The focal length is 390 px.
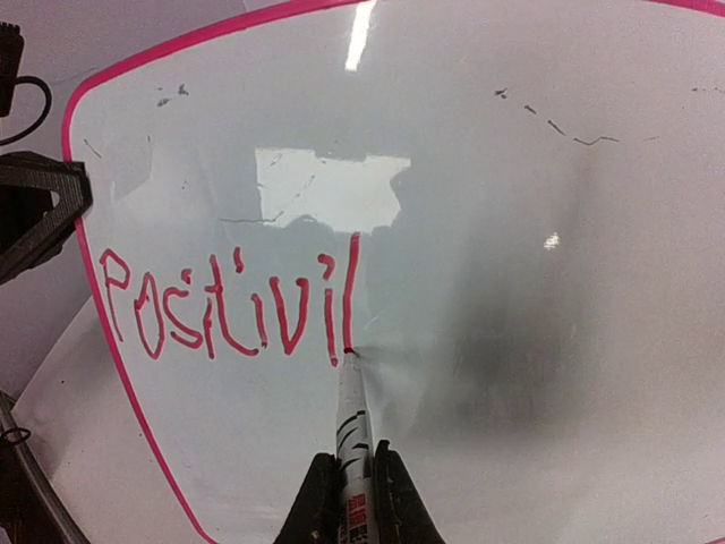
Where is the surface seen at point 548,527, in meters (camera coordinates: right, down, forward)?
(0.100, 0.131, 0.154)

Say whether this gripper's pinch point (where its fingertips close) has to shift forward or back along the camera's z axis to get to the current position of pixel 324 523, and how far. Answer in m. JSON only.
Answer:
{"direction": "back", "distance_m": 0.031}

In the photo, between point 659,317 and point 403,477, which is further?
point 659,317

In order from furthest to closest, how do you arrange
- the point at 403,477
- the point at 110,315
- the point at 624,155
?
the point at 110,315
the point at 624,155
the point at 403,477

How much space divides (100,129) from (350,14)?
11.7 cm

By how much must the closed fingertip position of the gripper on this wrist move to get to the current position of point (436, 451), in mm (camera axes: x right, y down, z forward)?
(32, 25, 56)

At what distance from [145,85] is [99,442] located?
0.385 metres

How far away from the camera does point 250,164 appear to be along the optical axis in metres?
0.131

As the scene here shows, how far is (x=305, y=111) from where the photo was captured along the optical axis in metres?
0.121

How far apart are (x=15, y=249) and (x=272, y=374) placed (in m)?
0.144

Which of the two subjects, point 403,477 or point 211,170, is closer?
point 403,477

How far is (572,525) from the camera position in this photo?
5.91 inches

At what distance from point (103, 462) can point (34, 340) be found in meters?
0.260

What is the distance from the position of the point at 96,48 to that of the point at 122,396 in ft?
1.576

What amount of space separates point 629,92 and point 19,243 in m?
0.261

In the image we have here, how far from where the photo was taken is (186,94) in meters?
0.127

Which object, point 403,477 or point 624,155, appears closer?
point 403,477

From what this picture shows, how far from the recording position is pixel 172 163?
0.451 ft

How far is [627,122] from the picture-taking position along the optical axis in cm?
9.9

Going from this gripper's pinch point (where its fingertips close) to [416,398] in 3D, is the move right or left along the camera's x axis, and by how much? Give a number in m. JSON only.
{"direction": "right", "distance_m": 0.022}

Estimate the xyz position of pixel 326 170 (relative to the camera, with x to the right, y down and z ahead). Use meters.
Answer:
(-0.009, -0.033, 0.126)

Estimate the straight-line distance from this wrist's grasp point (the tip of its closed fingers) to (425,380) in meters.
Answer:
0.054

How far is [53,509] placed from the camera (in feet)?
0.915

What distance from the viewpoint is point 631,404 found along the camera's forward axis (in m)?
0.125

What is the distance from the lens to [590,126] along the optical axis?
0.102m

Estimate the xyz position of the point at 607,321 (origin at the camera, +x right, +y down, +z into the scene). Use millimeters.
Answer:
(91, 18, 119)

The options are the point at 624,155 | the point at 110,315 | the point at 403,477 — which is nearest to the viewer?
the point at 403,477
